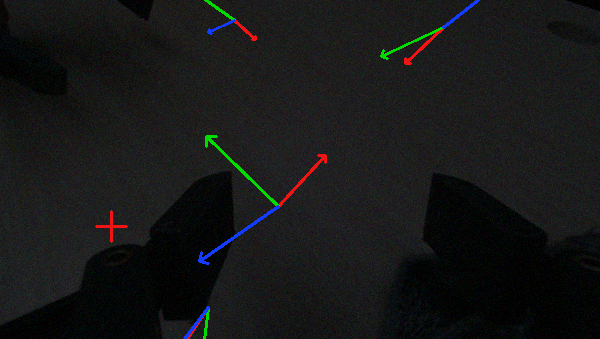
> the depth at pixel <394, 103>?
220 mm
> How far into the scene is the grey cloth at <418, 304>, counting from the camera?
127 mm
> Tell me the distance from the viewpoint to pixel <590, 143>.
204 mm
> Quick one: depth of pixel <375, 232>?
153 mm
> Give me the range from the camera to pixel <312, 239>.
149 mm
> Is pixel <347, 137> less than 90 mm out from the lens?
No
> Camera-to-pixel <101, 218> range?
150 mm
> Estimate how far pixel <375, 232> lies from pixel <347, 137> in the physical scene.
67 mm
